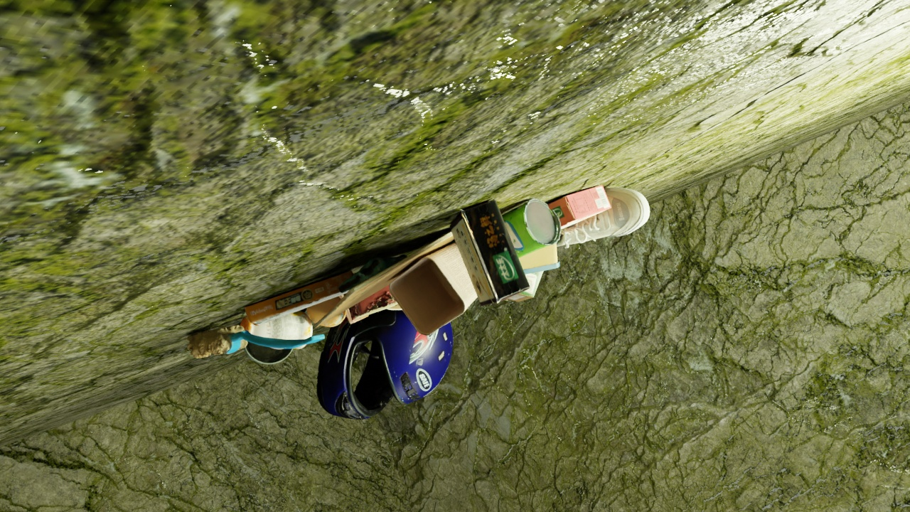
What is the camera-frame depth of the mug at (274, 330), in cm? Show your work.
Opposite edges: (245, 350), (312, 330)
True size across the line of sight: about 12.1 cm
Apparent size = sqrt((312 - 245)^2 + (350 - 330)^2) = 70 px
Focal length: about 650 px
Distance = focal length * true size / apparent size = 650 * 12.1 / 70 = 112.4 cm
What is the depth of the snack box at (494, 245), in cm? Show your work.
Opposite edges: (469, 206), (506, 298)
True size across the line of sight: about 11.8 cm
Apparent size = sqrt((506 - 469)^2 + (298 - 206)^2) = 99 px
Distance = focal length * true size / apparent size = 650 * 11.8 / 99 = 77.5 cm
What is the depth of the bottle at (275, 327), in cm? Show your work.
Opposite edges: (247, 330), (311, 322)
True size across the line of sight: about 10.3 cm
Apparent size = sqrt((311 - 247)^2 + (330 - 322)^2) = 64 px
Distance = focal length * true size / apparent size = 650 * 10.3 / 64 = 104.6 cm
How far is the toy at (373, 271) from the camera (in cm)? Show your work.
Opposite edges: (338, 290), (403, 254)
True size across the line of sight: about 10.1 cm
Apparent size = sqrt((403 - 338)^2 + (290 - 254)^2) = 74 px
Distance = focal length * true size / apparent size = 650 * 10.1 / 74 = 88.7 cm
